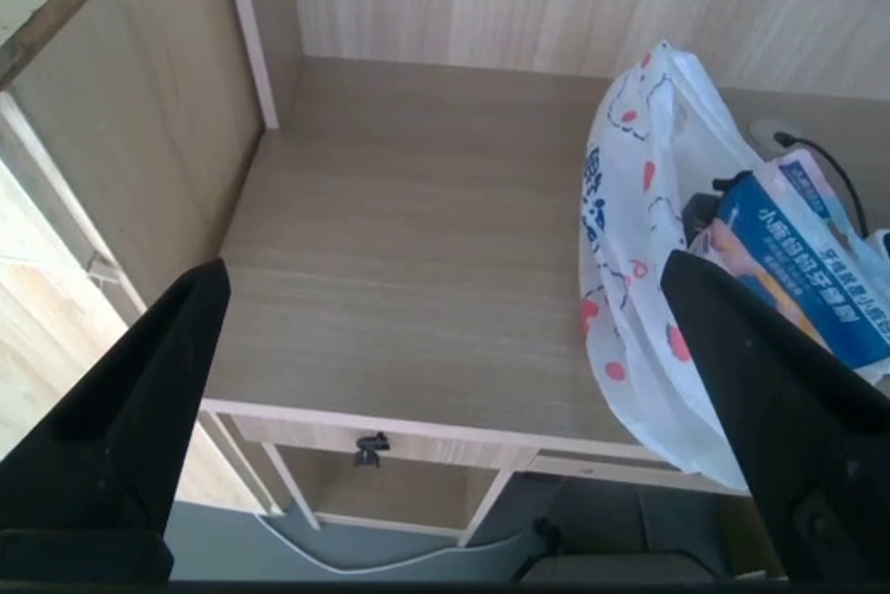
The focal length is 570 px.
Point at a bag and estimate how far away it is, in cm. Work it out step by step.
Location: (666, 142)
Edges: (657, 454), (678, 51)
Size in pixels = √((678 - 657)² + (454 - 51)²) = 404 px
Real size ≈ 30.6 cm
Distance = focal length × real size / size in pixels = 570 × 30.6 / 404 = 43.2 cm
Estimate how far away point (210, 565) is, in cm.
100.6
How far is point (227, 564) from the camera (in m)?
1.005
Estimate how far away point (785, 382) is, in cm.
9.0
